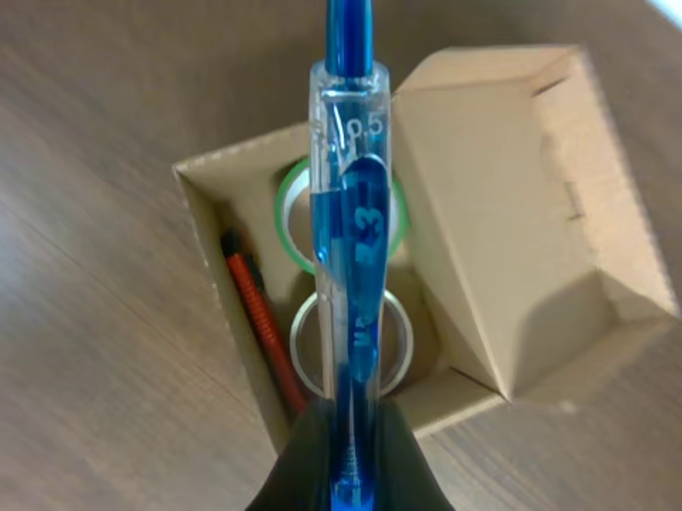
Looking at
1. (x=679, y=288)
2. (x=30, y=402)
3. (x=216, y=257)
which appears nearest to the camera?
(x=216, y=257)

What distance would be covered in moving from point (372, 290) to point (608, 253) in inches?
11.77

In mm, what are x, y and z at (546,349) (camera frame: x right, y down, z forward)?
(132, 61, 292)

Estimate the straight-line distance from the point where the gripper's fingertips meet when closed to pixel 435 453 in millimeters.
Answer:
298

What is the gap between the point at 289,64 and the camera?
37.1cm

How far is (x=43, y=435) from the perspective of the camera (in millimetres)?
341

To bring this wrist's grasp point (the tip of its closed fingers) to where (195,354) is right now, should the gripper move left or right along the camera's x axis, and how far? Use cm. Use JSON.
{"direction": "left", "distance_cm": 11.2}

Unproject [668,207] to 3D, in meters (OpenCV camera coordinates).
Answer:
(0.281, -0.041, 0.384)

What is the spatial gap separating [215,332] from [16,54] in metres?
0.263

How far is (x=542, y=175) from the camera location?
313 mm

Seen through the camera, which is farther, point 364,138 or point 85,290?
point 85,290

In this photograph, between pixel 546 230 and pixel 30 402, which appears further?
pixel 30 402

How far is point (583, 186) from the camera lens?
317mm

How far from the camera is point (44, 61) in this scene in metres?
0.358

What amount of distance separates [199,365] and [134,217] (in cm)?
12.3

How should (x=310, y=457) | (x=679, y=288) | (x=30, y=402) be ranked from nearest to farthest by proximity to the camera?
(x=310, y=457) → (x=30, y=402) → (x=679, y=288)

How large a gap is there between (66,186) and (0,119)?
71 millimetres

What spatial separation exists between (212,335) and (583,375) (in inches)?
10.23

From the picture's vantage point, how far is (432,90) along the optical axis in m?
0.285

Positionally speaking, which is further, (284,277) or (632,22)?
(632,22)

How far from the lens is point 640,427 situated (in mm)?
369

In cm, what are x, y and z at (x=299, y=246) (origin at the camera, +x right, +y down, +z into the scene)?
(-2.8, -0.6, 31.7)

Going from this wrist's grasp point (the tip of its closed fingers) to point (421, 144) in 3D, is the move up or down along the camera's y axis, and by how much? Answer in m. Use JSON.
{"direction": "up", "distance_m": 0.102}

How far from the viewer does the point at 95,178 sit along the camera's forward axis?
355 mm

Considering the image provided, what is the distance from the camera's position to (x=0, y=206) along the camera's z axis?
349mm

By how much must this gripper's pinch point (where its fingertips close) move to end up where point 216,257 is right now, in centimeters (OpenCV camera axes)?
(-8.2, -3.3, 20.4)

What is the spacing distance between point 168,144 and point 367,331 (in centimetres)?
32.7
